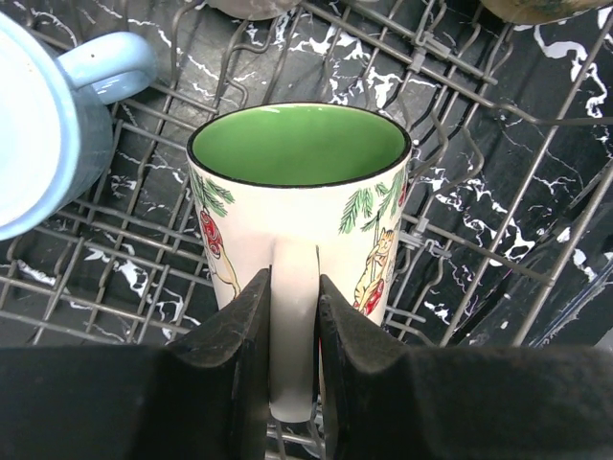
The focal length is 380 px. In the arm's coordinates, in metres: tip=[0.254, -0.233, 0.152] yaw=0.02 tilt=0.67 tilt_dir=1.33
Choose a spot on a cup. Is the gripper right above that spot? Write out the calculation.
Cup: at (311, 152)
Where the gripper would land: (294, 280)
Offset right in the picture: about 0.025 m
Offset up in the picture: about 0.049 m
Picture right, in the arm's axes = (cos(yaw), sin(yaw)) = (cos(0.02), sin(0.02)) = (1.000, 0.020)
Picture up, in the arm's axes = (-sin(yaw), cos(yaw)) = (-0.020, 1.000)
Move = offset right * picture right + offset up * picture up = 0.025 * (1.000, 0.020) + 0.049 * (-0.020, 1.000) = (0.024, 0.050) m
Target = tip + move = (0.254, -0.233) + (0.024, 0.050) = (0.278, -0.183) m
Distance to move = sqrt(0.024^2 + 0.050^2) = 0.055 m
Lined up (within 0.02 m)? 0.055 >= 0.02, so no
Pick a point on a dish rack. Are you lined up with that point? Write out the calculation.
Dish rack: at (111, 272)
Where the gripper would land: (294, 280)
Offset right in the picture: about -0.110 m
Offset up in the picture: about -0.036 m, after correcting for the viewing angle (in raw pixels, the point is above the landing spot)
Picture right, in the arm's axes = (cos(yaw), sin(yaw)) = (cos(0.02), sin(0.02)) = (1.000, 0.020)
Picture up, in the arm's axes = (-sin(yaw), cos(yaw)) = (-0.020, 1.000)
Move = offset right * picture right + offset up * picture up = -0.110 * (1.000, 0.020) + (-0.036) * (-0.020, 1.000) = (-0.109, -0.038) m
Target = tip + move = (0.254, -0.233) + (-0.109, -0.038) = (0.145, -0.271) m
Distance to move = sqrt((-0.109)^2 + (-0.038)^2) = 0.115 m
Lined up (within 0.02 m)? 0.115 >= 0.02, so no
